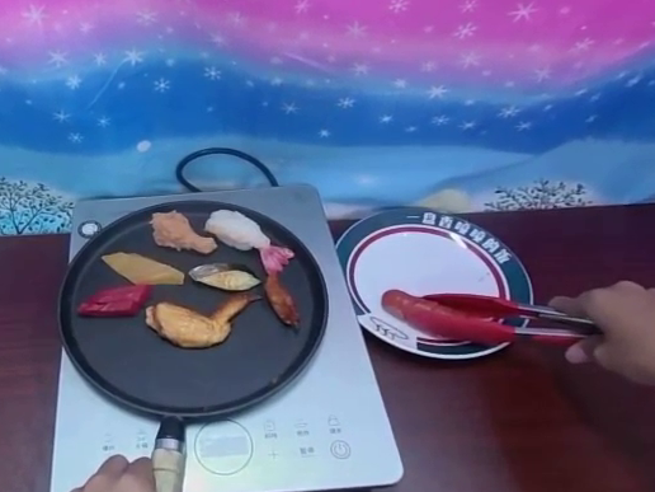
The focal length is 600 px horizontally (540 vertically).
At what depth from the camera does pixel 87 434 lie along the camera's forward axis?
18.69 inches

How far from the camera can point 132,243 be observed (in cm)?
59.1

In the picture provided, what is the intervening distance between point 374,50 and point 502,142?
21.3cm

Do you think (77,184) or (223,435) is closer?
(223,435)

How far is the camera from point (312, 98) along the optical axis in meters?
0.57

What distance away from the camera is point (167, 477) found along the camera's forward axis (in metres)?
0.44

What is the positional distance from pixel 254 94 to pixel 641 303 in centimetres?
36.5

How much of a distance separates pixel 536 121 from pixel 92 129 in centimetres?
43.0

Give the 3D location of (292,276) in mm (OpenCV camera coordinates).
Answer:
(-34, 33, 596)

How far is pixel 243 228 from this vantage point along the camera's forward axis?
58.7 centimetres

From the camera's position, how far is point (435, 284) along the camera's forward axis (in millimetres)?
681

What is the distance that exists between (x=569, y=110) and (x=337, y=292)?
0.30 metres

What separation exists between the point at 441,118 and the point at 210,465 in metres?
0.40

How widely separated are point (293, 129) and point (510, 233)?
1.605ft

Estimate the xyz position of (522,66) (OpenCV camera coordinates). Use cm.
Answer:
(16.2, -17.1, 54.7)

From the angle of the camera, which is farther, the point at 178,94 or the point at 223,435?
the point at 178,94

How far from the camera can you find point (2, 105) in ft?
1.59

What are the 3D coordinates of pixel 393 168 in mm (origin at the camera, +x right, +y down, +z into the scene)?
(71, -96, 693)

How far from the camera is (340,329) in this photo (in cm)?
57.2

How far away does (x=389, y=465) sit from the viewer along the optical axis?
506mm
